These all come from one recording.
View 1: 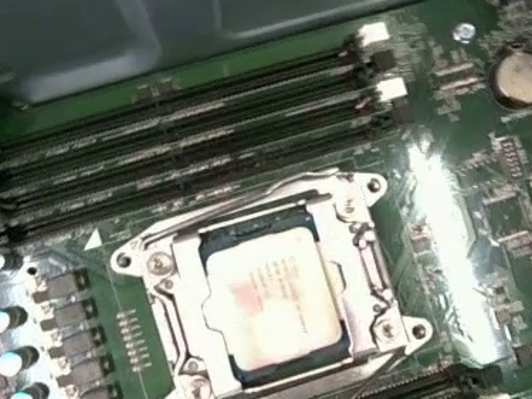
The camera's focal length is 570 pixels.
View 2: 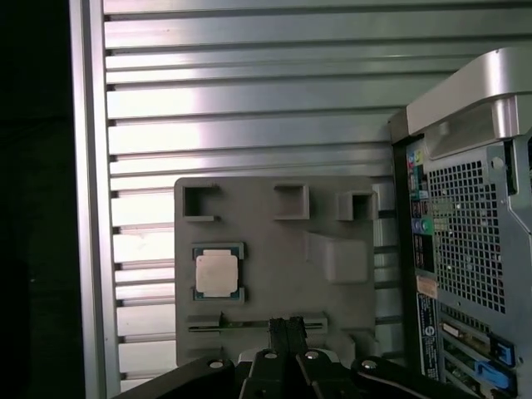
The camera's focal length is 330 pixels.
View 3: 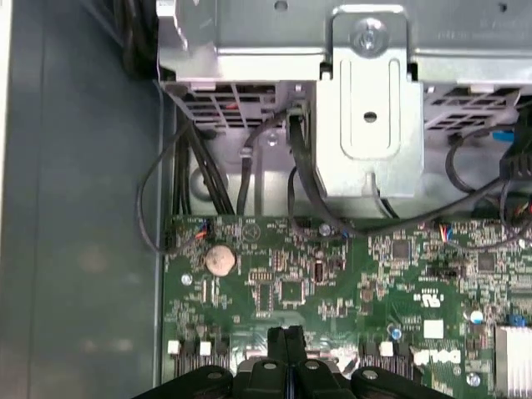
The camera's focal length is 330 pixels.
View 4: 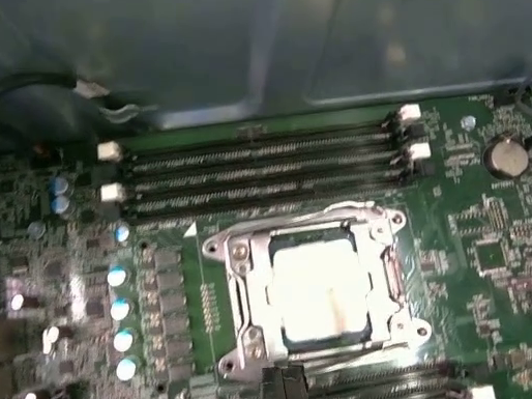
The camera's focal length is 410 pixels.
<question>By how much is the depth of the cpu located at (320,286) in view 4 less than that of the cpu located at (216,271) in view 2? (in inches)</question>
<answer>6.0 inches</answer>
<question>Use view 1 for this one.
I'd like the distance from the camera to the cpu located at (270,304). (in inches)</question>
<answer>7.6 inches</answer>
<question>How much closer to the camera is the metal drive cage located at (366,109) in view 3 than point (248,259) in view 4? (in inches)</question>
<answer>1.8 inches</answer>
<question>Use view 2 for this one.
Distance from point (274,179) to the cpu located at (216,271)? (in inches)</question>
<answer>4.6 inches</answer>
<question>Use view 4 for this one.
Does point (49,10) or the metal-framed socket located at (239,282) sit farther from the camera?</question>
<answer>the metal-framed socket located at (239,282)</answer>
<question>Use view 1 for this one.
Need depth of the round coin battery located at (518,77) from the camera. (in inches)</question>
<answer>8.2 inches</answer>
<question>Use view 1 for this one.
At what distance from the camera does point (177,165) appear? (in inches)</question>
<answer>8.0 inches</answer>
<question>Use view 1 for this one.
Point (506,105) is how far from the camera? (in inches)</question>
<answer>8.4 inches</answer>
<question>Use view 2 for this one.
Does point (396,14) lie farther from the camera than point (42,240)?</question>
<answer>no</answer>
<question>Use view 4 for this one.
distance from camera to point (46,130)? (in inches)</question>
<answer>7.4 inches</answer>
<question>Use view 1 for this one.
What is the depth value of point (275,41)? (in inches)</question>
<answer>8.4 inches</answer>
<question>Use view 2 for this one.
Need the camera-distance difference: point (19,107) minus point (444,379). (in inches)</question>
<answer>32.1 inches</answer>
